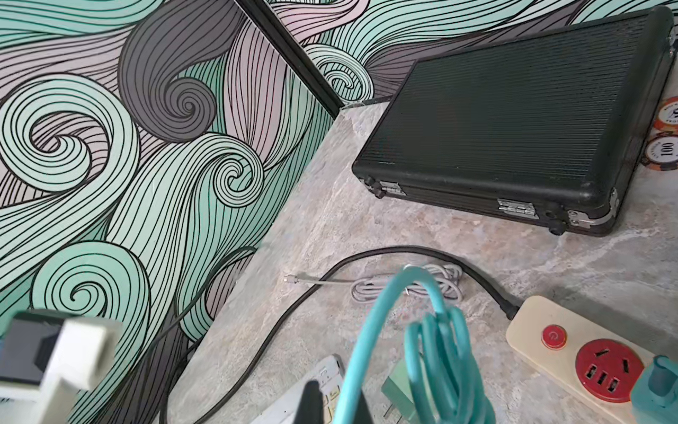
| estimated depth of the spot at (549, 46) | 39.0 cm. |
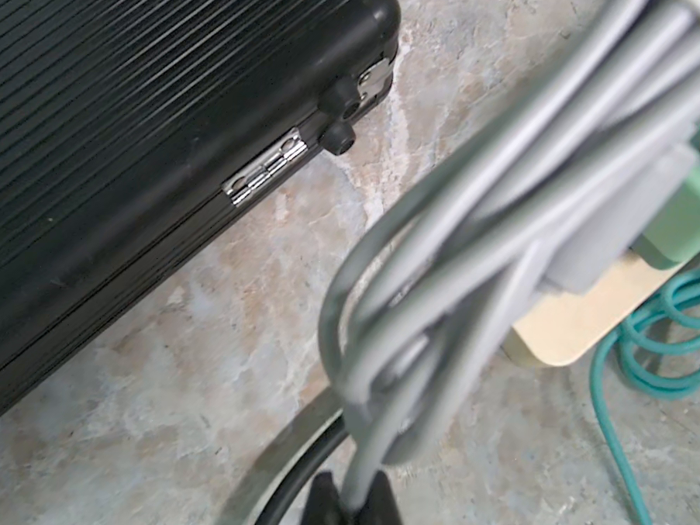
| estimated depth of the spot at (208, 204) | 17.8 cm. |
